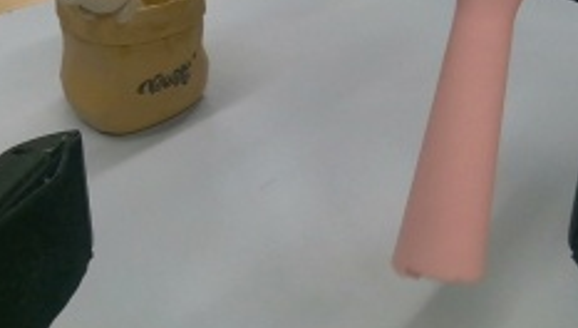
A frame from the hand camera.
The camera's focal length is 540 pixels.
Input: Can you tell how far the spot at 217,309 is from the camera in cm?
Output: 23.6 centimeters
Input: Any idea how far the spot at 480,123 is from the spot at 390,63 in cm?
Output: 22.7 centimeters
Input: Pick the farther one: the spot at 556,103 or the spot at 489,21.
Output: The spot at 556,103
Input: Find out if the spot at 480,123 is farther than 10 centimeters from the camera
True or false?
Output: True
